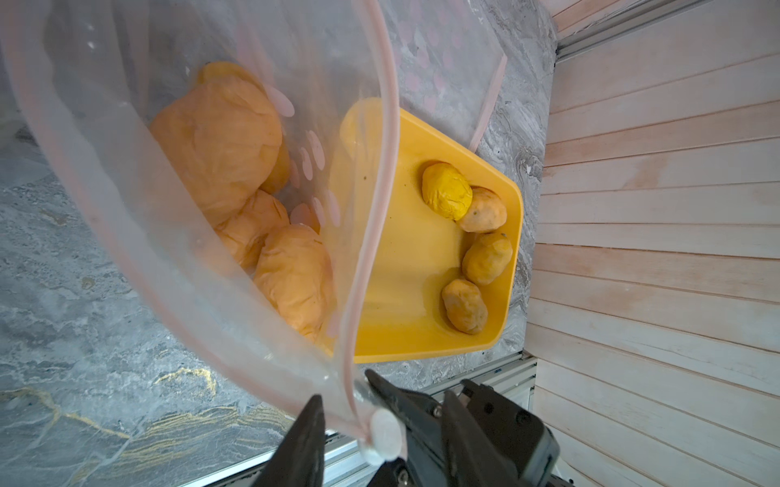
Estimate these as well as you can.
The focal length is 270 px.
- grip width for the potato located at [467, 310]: 56 mm
